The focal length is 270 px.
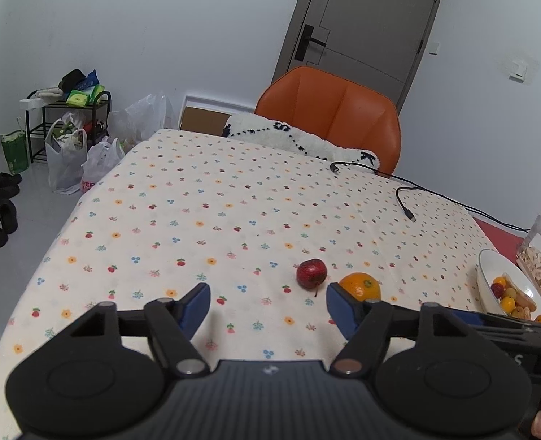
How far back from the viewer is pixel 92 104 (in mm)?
1207

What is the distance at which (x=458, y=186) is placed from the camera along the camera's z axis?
1.06m

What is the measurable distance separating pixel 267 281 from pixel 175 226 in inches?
3.88

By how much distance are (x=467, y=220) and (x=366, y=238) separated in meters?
0.40

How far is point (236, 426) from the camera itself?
1.57 inches

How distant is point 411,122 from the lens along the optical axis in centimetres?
146.0

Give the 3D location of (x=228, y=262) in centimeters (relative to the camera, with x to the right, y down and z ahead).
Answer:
(-3.5, 3.5, 22.3)

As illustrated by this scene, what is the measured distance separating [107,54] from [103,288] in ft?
5.74

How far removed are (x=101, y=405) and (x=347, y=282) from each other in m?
0.19

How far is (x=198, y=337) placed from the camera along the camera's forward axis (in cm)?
16.0

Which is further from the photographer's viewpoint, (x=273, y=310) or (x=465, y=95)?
(x=465, y=95)

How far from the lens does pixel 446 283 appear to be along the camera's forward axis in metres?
0.28

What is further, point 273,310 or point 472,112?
point 472,112

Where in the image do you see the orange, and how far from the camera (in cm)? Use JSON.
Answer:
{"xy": [360, 285], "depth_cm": 19.6}

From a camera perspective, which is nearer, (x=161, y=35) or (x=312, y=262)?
(x=312, y=262)

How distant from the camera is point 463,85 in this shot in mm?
1014

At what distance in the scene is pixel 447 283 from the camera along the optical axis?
284mm

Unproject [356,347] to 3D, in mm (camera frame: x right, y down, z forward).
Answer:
(25, 37, 69)

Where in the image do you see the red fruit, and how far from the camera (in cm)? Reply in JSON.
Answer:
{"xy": [312, 273], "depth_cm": 21.2}
